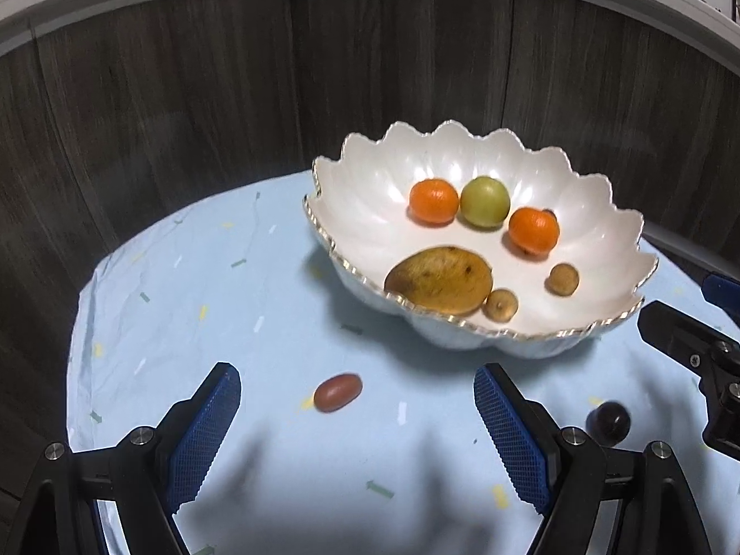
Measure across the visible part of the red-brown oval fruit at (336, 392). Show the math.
Real size ~ 3.2 cm
Endpoints: (313, 406), (361, 378)
Apparent size = sqrt((361 - 313)**2 + (406 - 378)**2) = 56 px
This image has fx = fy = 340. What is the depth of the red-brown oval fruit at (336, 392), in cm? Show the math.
Distance from the camera = focal length * real size / apparent size = 340 * 3.2 / 56 = 19.4 cm
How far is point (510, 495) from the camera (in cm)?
14.4
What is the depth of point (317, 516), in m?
0.14
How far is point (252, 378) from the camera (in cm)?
20.3
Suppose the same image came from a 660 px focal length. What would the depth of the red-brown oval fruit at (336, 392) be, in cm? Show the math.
Distance from the camera = focal length * real size / apparent size = 660 * 3.2 / 56 = 37.7 cm
